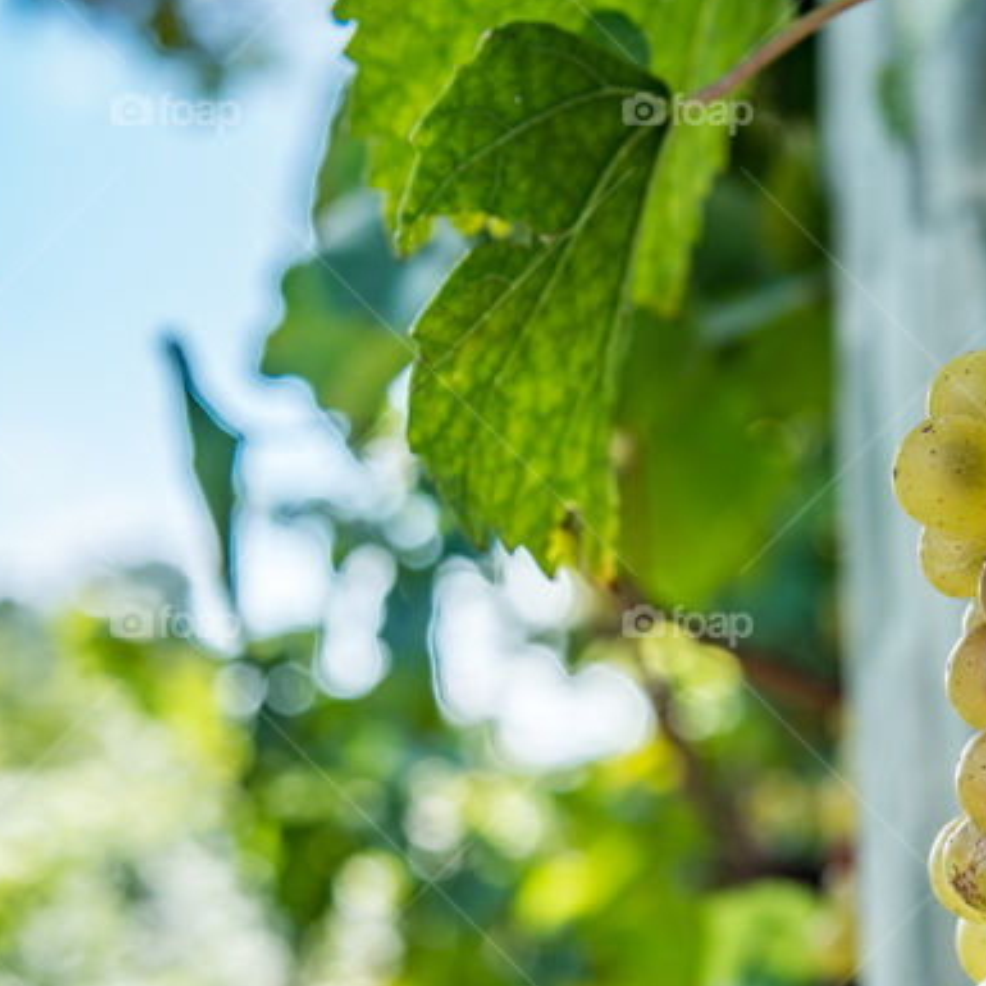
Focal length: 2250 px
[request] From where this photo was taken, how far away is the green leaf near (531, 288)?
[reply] ~29.6 centimeters
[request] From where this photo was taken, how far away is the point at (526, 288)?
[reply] ~29.4 centimeters
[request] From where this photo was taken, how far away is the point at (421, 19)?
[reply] ~33.3 centimeters
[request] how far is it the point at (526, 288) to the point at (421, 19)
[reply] ~6.2 centimeters
